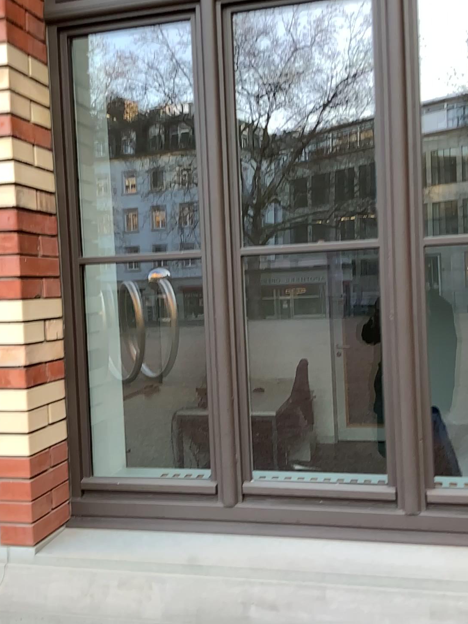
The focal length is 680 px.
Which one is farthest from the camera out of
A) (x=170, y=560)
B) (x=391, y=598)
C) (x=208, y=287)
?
(x=208, y=287)

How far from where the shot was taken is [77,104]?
2.50 metres

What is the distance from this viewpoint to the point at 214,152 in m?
2.15

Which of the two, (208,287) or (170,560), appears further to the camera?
(208,287)

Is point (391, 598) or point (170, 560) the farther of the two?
point (170, 560)

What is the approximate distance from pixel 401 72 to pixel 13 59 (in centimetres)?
118

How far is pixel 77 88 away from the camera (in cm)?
250

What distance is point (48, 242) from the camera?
7.09ft

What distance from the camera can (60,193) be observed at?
7.58 feet

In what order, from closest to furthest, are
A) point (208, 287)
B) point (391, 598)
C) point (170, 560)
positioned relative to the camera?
1. point (391, 598)
2. point (170, 560)
3. point (208, 287)

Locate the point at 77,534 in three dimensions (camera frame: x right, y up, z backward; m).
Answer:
(-0.51, -0.72, -2.23)

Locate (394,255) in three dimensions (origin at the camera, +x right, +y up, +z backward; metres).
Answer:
(0.48, 0.17, -2.03)

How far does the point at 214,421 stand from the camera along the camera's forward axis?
219 centimetres

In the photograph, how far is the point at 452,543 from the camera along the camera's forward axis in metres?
1.95

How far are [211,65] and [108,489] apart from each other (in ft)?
4.71

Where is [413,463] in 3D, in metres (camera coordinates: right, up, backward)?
(0.54, -0.46, -2.06)

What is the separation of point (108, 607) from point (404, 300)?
1.24m

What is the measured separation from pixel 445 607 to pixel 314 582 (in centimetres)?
35

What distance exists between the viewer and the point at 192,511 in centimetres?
223

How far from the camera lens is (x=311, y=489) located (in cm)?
217

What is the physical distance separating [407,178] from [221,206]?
0.58 m

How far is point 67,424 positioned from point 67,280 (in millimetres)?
491
